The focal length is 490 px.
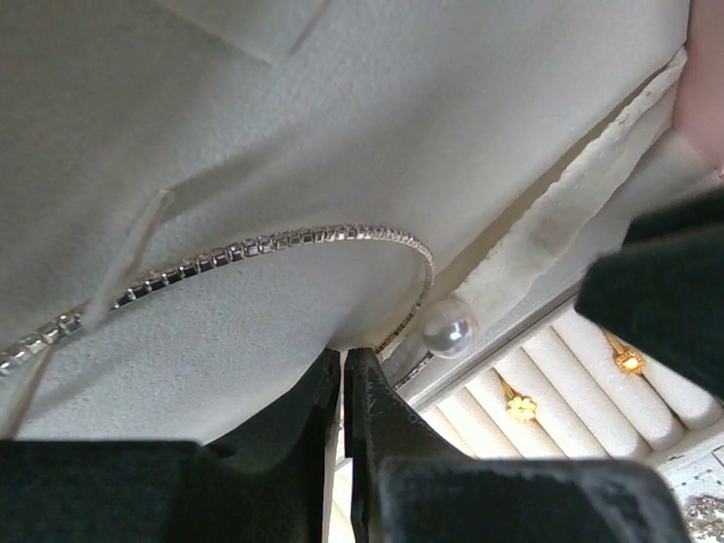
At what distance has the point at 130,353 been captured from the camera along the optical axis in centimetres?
10.4

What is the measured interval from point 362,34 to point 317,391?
71 mm

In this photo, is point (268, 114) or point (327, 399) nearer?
point (268, 114)

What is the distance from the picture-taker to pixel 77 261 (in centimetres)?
8.4

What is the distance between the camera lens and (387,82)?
92 mm

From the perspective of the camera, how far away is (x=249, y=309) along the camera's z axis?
0.375 ft

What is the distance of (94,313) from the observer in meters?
0.092

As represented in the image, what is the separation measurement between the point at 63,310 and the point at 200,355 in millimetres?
34

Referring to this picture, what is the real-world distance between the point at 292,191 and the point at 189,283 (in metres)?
0.028

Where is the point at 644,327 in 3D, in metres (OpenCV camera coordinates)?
(0.048, 0.009, 0.080)

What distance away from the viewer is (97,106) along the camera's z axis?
0.224 feet

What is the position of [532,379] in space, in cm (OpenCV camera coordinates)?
(6.4, 4.0, 17.8)

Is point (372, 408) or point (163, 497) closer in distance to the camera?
point (163, 497)

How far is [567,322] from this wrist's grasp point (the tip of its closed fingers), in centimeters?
8.4

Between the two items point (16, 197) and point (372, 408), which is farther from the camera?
point (372, 408)

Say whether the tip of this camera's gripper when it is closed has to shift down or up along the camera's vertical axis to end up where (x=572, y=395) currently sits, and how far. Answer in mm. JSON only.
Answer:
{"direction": "down", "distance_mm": 20}

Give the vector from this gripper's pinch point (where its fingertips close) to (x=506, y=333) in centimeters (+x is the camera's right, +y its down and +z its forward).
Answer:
(5.7, -0.4, 3.0)

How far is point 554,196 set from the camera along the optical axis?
0.155 m

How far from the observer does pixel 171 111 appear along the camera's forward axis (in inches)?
2.92

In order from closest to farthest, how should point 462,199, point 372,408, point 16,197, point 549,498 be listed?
point 549,498 < point 16,197 < point 372,408 < point 462,199

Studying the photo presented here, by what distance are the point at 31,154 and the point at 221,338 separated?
59mm

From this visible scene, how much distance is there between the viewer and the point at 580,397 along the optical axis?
17.5cm

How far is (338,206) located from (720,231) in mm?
71

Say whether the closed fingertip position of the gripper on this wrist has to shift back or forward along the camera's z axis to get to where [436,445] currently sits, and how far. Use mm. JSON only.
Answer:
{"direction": "back", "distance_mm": 69}

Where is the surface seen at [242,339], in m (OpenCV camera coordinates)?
(-0.029, 0.017, 0.120)

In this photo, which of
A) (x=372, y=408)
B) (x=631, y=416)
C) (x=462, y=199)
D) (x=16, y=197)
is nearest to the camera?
(x=16, y=197)
